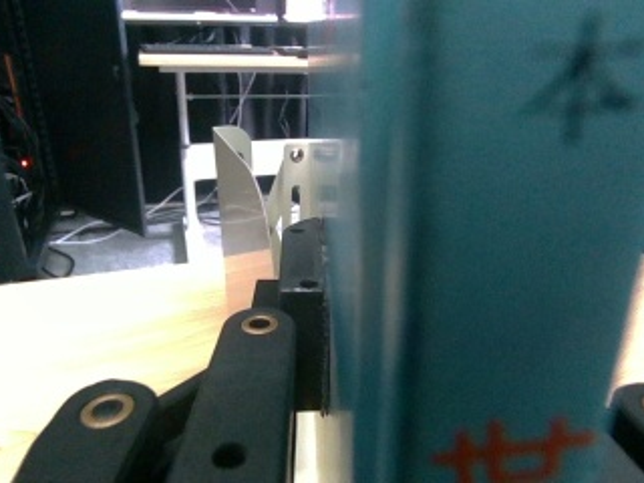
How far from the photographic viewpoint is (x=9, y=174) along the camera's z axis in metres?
1.493

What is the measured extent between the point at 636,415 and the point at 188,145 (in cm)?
181.9

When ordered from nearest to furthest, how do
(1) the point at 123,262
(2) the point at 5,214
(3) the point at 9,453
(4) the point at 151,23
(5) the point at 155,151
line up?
(3) the point at 9,453 → (2) the point at 5,214 → (4) the point at 151,23 → (1) the point at 123,262 → (5) the point at 155,151

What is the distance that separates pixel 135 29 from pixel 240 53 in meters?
0.392

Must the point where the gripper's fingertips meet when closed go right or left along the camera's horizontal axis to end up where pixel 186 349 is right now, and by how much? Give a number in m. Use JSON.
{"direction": "left", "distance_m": 0.111}

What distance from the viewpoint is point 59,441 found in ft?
0.182

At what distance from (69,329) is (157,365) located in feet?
0.303

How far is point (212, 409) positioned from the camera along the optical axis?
0.196 ft

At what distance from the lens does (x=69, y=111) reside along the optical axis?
1.588m

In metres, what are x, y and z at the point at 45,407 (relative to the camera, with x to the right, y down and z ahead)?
(-0.182, 0.109, 0.277)

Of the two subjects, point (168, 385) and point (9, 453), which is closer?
point (9, 453)

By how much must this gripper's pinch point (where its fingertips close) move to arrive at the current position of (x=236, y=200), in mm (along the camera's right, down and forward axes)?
(-50, -30, 120)

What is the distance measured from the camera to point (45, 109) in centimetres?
166.5

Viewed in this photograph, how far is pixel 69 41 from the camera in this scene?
1.453 meters

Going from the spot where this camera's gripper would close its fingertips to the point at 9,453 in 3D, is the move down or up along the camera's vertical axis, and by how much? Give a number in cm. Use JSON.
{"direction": "down", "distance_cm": 11.7}

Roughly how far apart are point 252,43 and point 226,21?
18.9cm

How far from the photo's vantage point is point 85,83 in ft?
4.865

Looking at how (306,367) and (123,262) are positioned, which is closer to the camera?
(306,367)

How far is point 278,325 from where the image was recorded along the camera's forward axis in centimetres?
8.0

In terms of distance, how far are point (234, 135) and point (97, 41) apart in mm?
1418

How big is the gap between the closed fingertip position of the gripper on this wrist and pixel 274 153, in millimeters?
1838

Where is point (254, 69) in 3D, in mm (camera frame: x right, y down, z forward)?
(-214, -543, 1368)

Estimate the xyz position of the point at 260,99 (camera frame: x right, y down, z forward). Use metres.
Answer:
(-0.273, -0.627, 1.920)

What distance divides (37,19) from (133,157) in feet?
2.046

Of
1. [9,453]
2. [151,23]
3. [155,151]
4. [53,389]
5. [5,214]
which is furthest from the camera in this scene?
[155,151]

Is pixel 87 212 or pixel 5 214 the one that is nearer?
pixel 5 214

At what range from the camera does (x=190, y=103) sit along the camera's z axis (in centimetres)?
183.0
